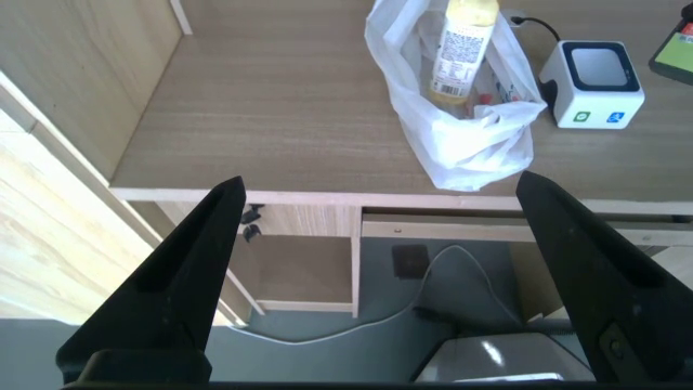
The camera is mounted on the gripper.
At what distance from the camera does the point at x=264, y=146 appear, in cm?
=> 45.5 centimetres
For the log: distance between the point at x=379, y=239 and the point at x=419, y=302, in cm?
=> 23.0 centimetres
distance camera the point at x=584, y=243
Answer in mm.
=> 91 millimetres
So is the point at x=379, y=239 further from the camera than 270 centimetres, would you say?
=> no
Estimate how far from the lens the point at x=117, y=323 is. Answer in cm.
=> 7.3 centimetres
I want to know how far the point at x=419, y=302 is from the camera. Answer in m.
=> 1.007 metres
